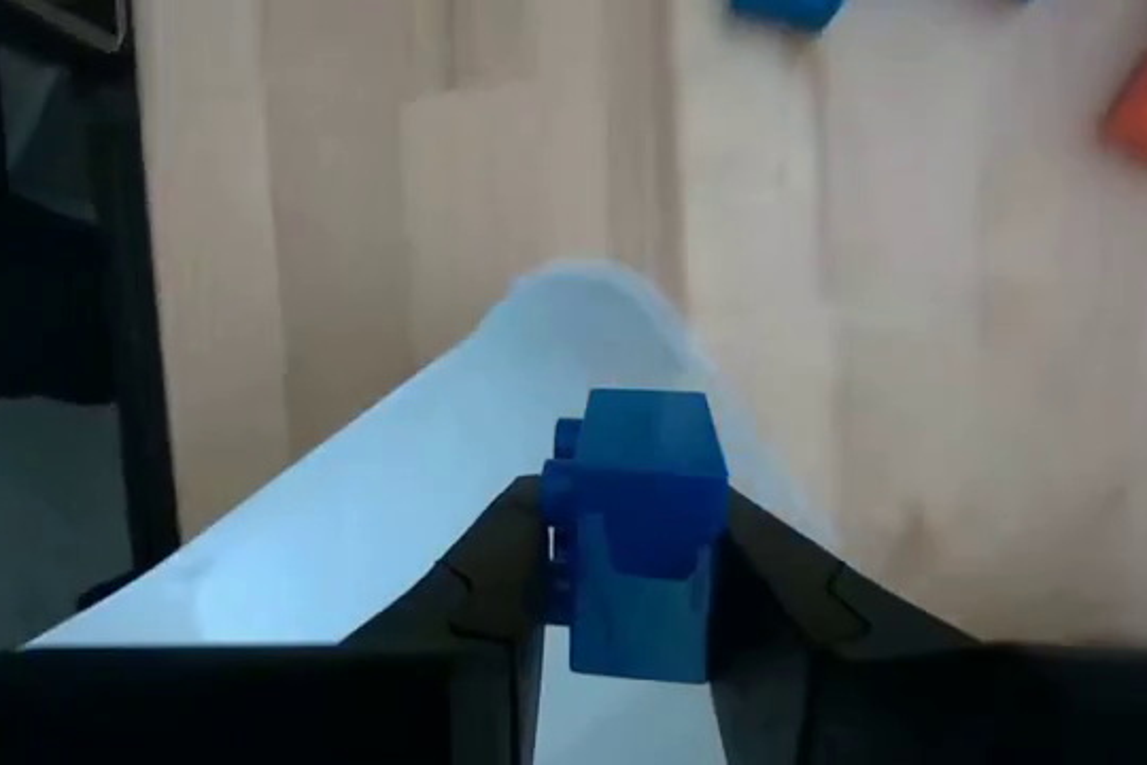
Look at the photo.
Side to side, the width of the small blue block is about 0.02 m.
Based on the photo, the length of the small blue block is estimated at 0.04 m.
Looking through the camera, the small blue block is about 0.08 m away.
